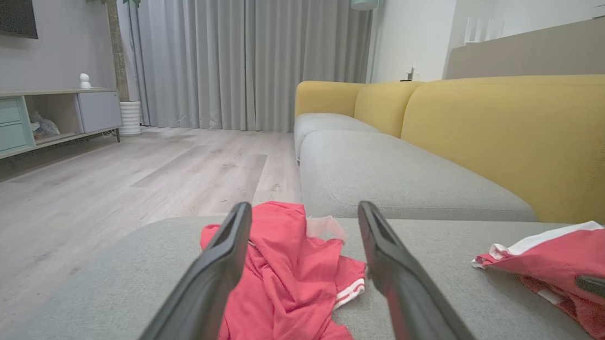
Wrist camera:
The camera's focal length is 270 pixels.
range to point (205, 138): 10 feet
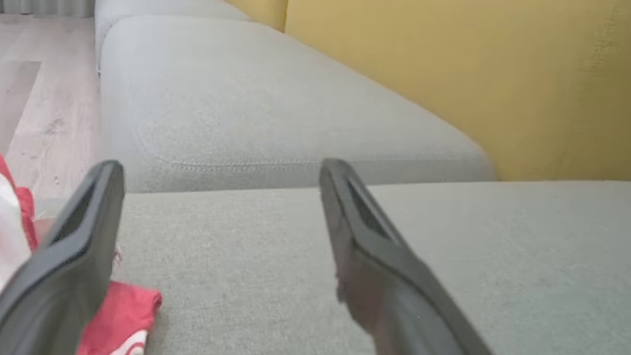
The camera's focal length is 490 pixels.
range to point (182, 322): 1 foot
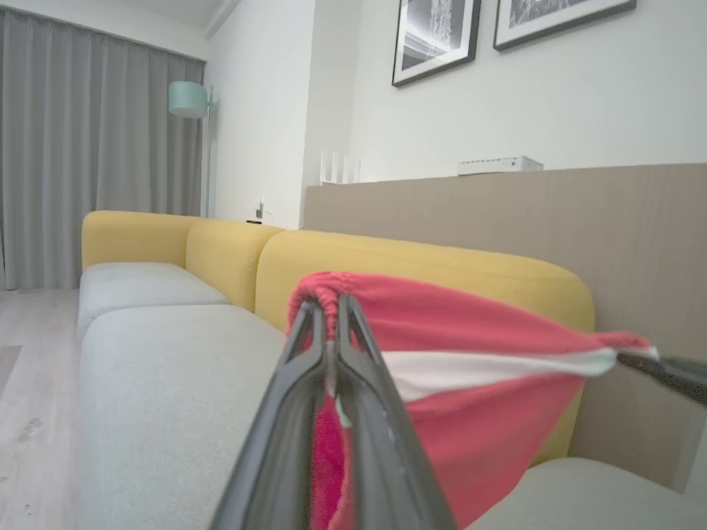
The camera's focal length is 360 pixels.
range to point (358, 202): 5 feet
